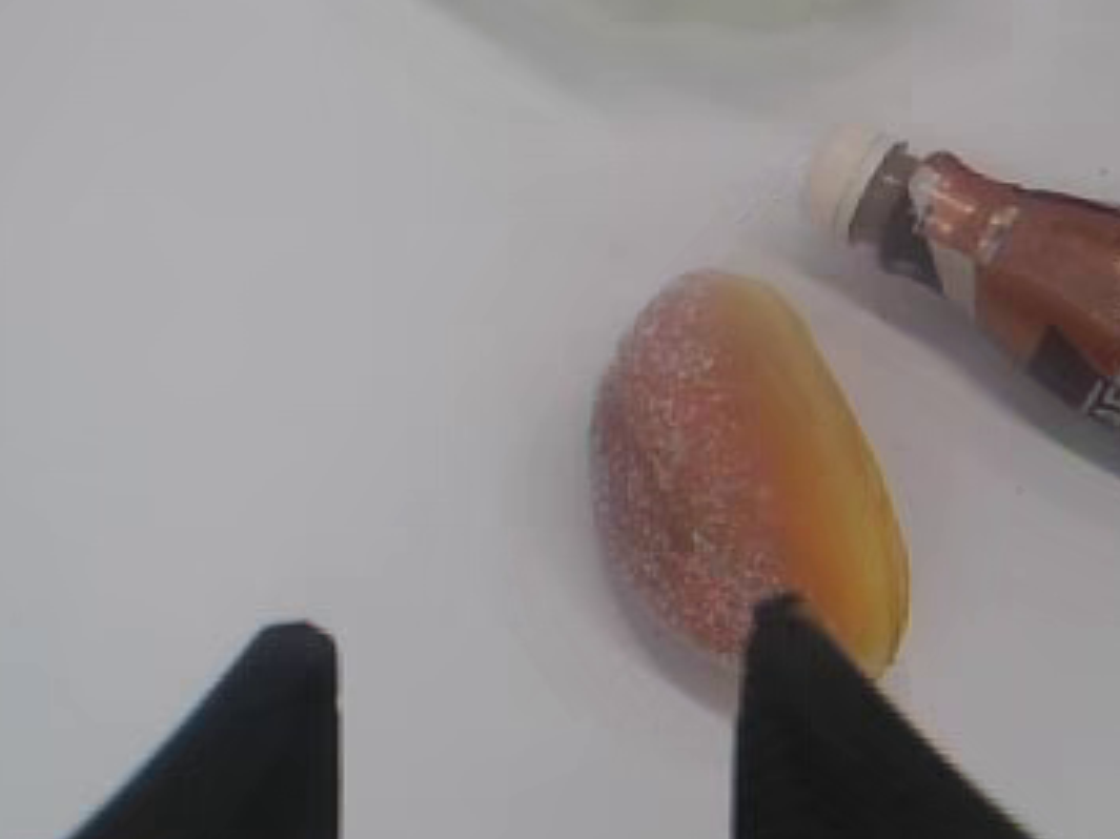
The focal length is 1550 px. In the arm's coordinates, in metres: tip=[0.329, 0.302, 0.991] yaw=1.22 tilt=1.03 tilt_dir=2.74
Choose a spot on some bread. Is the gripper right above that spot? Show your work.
Bread: pixel (746, 465)
Where the gripper would land: below the image
Gap right in the image ≈ 0.065 m
Gap up in the image ≈ 0.140 m
Image right, in the arm's axes = (cos(yaw), sin(yaw)) = (cos(1.22), sin(1.22)) = (0.344, 0.939)
Image up, in the arm's axes = (-sin(yaw), cos(yaw)) = (-0.939, 0.344)
Move = gap right × image right + gap up × image up = 0.065 × (0.344, 0.939) + 0.140 × (-0.939, 0.344) = (-0.109, 0.109) m
Target = tip + move = (0.329, 0.302) + (-0.109, 0.109) = (0.220, 0.411) m
Distance to move = √((-0.109)² + 0.109²) = 0.154 m
Lined up (within 0.02 m)? 0.154 ≥ 0.02, so no
